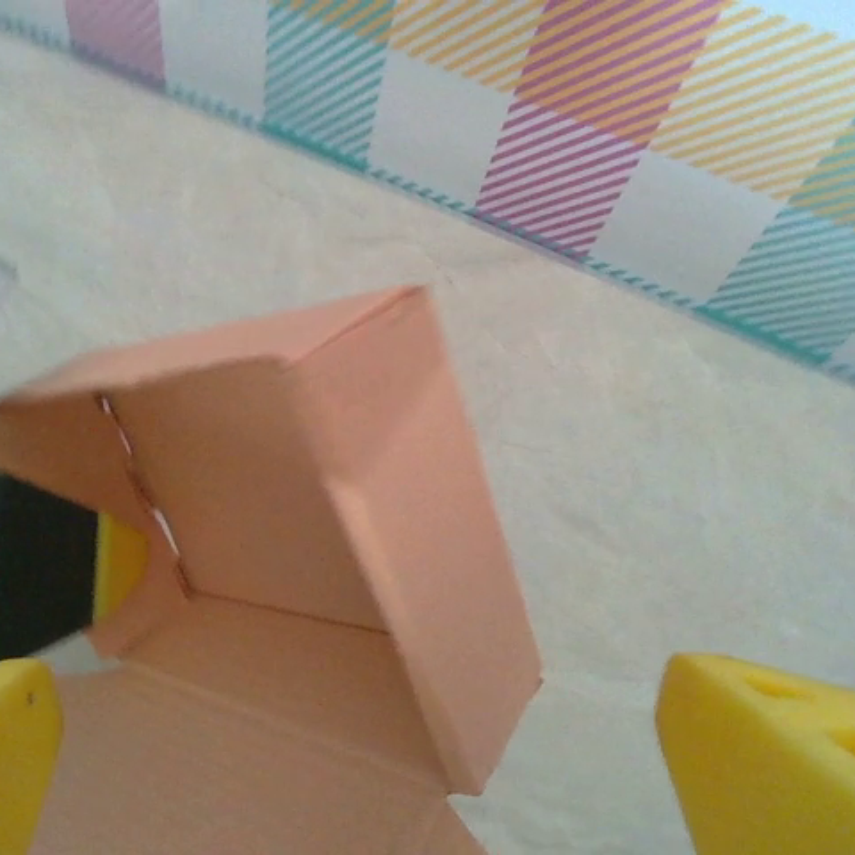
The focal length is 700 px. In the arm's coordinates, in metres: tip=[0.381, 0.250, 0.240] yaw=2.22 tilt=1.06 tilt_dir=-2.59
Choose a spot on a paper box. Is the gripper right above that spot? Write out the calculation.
Paper box: at (328, 672)
Where the gripper would land: (295, 781)
Error right in the picture ≈ 0.010 m
Error up in the picture ≈ 0.030 m
Picture right, in the arm's axes = (cos(yaw), sin(yaw)) = (cos(2.22), sin(2.22)) = (-0.605, 0.797)
Picture up, in the arm's axes = (-sin(yaw), cos(yaw)) = (-0.797, -0.605)
Move = error right * picture right + error up * picture up = 0.010 * (-0.605, 0.797) + 0.030 * (-0.797, -0.605) = (-0.030, -0.010) m
Goal = tip + move = (0.381, 0.250) + (-0.030, -0.010) = (0.351, 0.240) m
Distance to move = sqrt((-0.030)^2 + (-0.010)^2) = 0.032 m
Lined up (within 0.02 m)? 0.032 >= 0.02, so no
